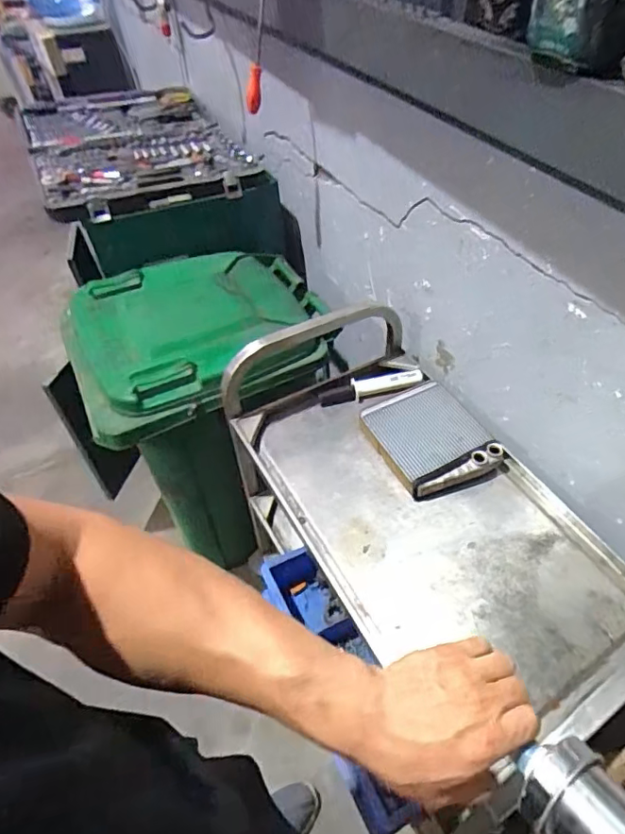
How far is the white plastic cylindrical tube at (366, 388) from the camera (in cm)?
109.5
